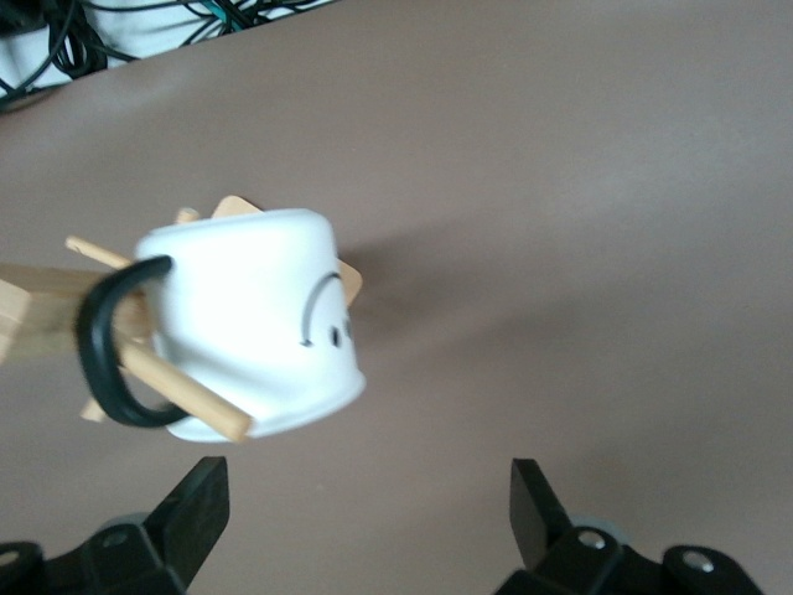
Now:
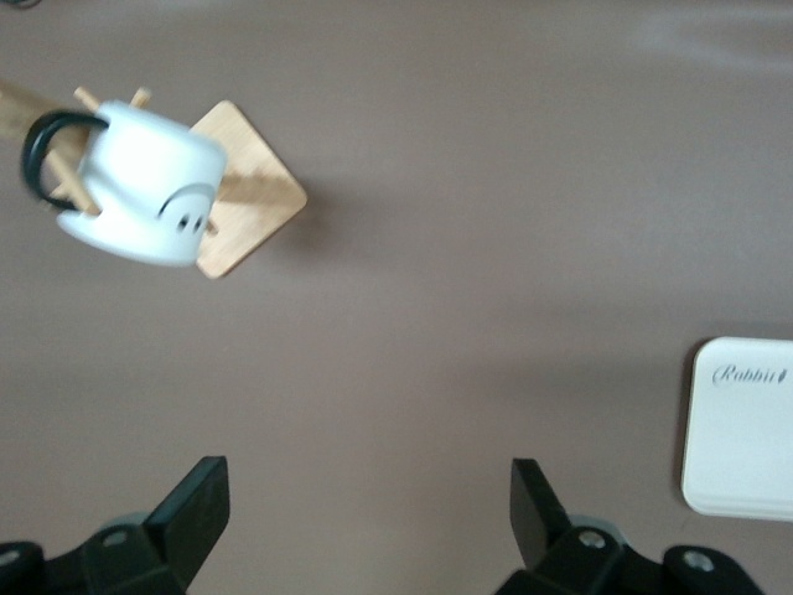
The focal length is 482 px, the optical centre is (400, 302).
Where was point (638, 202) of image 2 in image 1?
[729, 159]
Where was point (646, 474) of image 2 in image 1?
out of view
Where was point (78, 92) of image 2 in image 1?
[74, 246]
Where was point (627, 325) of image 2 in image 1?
[765, 296]
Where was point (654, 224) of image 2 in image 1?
[755, 177]
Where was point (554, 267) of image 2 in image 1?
[664, 260]
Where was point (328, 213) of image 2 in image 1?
[392, 286]
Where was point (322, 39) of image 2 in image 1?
[319, 91]
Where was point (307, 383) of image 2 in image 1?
[432, 492]
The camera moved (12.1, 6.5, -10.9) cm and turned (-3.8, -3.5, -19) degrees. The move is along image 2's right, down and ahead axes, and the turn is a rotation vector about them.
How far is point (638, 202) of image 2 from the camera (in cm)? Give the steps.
Same point in image 1: (729, 159)
Lens distortion: small
Without the rotation = (729, 159) rotated by (3.8, 3.5, 19) degrees = (816, 245)
Shift in x = 816 - 638 = 178 px
Pixels from centre = 816 - 400 = 416 px
Depth = (focal length × move right - pixels from centre × move ahead) / shift = (482 × 12.1 - 416 × (-10.9)) / 178 = (5832.2 - (-4534.4)) / 178 = 10366.6 / 178 = 58.2 cm
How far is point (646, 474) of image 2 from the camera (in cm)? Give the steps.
Same point in image 1: out of view, so can't triangulate
Estimated depth ≈ 60.1 cm
